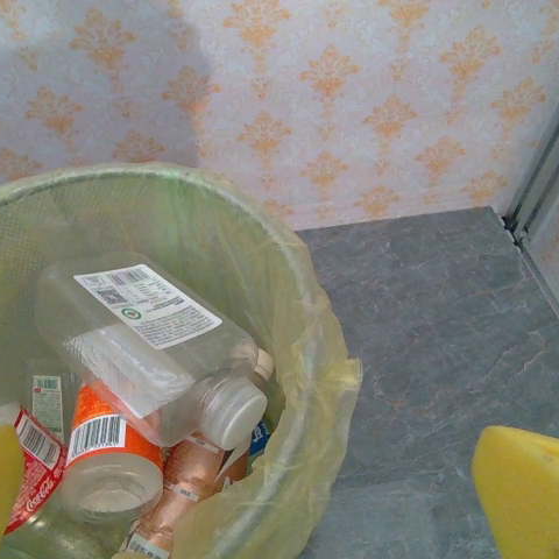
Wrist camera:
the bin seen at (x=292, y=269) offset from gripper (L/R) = 1 inch right.
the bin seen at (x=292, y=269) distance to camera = 9 inches.
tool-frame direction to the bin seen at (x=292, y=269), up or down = The gripper should go down.
